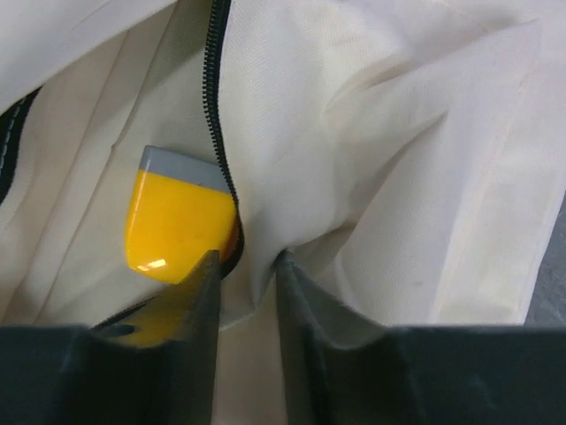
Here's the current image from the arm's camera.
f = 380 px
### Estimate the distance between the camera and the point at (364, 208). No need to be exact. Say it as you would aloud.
seventeen centimetres

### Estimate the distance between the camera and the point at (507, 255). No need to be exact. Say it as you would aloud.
nineteen centimetres

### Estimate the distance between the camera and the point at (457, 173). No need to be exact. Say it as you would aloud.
seventeen centimetres

